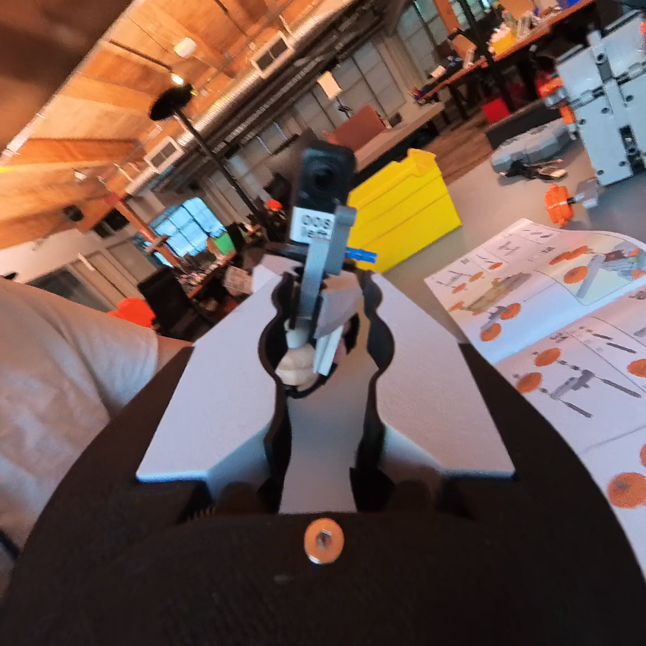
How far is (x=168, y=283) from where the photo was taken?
8.378 feet

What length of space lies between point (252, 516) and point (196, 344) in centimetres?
5.2

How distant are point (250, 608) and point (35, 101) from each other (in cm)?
378.3

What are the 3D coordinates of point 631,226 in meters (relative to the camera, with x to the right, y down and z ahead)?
(0.237, -0.075, 0.254)

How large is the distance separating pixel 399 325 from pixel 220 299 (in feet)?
13.729

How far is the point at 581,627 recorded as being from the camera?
0.044 m

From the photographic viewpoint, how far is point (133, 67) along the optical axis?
432.3cm

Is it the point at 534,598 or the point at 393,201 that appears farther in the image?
the point at 393,201

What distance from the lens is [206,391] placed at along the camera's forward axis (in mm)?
81

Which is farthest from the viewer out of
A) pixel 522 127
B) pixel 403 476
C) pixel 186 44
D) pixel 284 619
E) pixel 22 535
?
pixel 186 44

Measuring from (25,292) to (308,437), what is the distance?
328mm

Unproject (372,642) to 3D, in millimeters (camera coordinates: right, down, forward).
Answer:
(6, 38, 43)

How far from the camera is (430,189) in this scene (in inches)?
17.24

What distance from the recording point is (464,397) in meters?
0.079

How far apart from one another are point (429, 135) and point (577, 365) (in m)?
1.734

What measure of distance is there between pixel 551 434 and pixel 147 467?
0.261 feet

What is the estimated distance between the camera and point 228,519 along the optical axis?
5.5cm

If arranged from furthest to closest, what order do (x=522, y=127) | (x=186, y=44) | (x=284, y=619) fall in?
(x=186, y=44) → (x=522, y=127) → (x=284, y=619)

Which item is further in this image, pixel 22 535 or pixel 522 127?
pixel 522 127

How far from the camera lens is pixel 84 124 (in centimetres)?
477.4

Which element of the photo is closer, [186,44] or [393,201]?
[393,201]

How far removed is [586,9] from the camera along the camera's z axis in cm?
187.6

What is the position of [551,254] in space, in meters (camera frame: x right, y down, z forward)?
(0.186, -0.057, 0.271)
